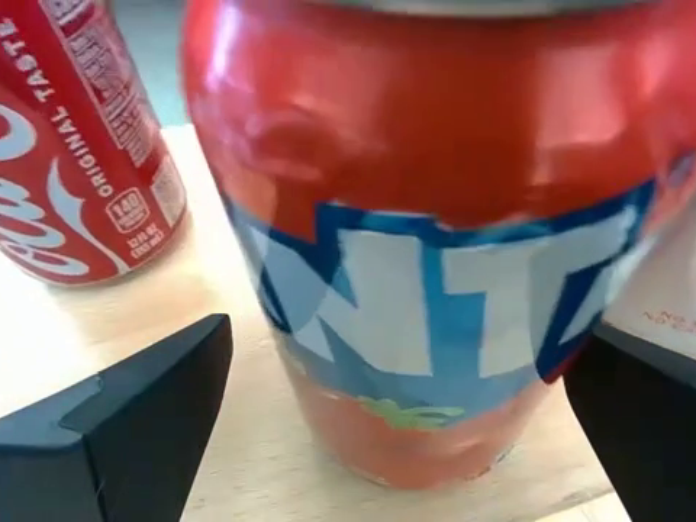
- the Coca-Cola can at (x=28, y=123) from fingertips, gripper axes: left: 9.1 centimeters, up: 4.7 centimeters and forward: 2.1 centimeters
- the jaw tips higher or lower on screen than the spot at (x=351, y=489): higher
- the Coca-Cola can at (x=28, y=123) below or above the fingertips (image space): above
